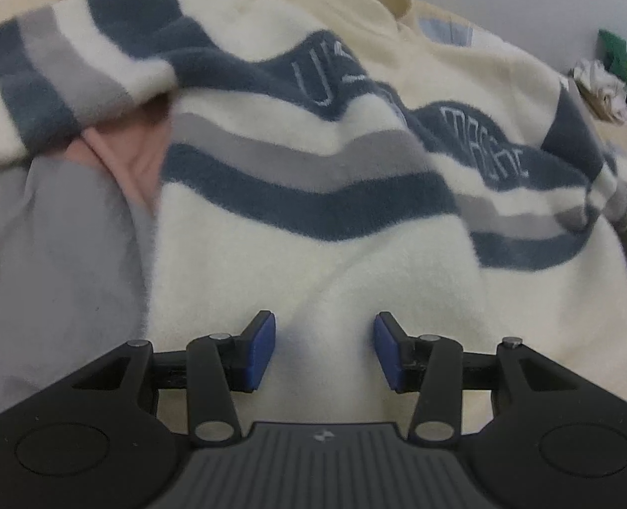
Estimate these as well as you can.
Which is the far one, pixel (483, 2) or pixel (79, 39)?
Pixel (483, 2).

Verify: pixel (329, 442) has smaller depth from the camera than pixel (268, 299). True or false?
True.

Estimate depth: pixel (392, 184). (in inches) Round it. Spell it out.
Seven inches.

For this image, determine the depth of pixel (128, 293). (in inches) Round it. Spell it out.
Six inches.

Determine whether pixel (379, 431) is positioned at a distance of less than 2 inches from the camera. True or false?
False.

